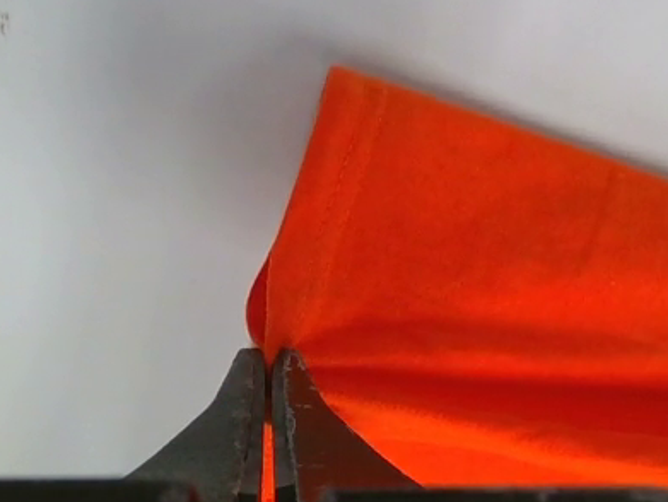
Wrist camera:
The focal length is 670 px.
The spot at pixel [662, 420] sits 23.0 cm from the camera.
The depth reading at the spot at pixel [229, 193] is 21.3 cm.
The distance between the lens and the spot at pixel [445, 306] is 21.1 cm.
